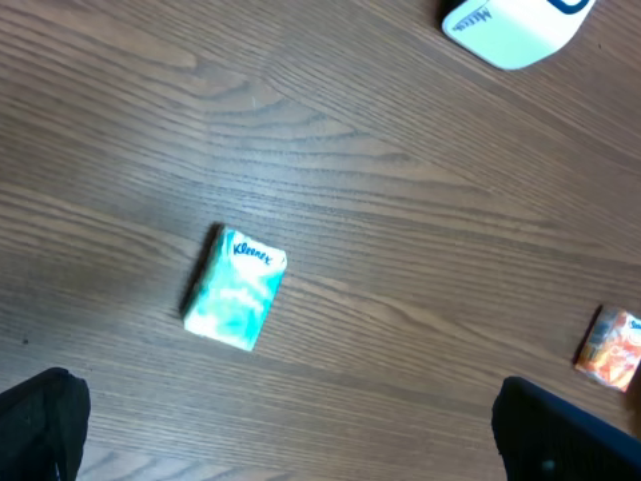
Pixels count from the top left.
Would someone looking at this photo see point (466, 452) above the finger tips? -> No.
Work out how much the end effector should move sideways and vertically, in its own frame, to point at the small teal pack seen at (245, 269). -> 27 millimetres left / 76 millimetres down.
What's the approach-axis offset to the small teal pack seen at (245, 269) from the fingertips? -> 187 millimetres.
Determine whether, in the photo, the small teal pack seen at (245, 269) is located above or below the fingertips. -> Above.
